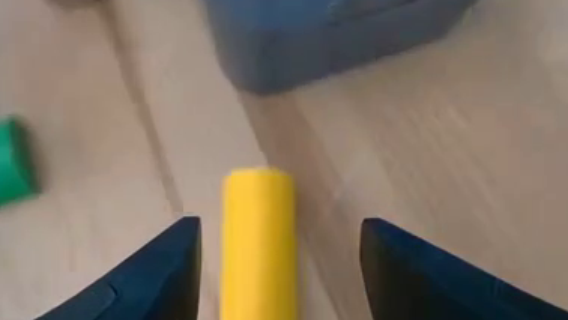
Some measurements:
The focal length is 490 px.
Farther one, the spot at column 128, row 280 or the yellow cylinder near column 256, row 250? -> That would be the yellow cylinder near column 256, row 250.
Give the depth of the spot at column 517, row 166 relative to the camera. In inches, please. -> 9.0 in, roughly.
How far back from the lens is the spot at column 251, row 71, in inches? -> About 8.2 in from the camera.
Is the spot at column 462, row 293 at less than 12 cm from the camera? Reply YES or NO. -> YES.
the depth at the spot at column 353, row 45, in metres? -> The camera is 0.214 m from the spot at column 353, row 45.
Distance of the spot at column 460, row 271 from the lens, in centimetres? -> Around 8.1 cm.
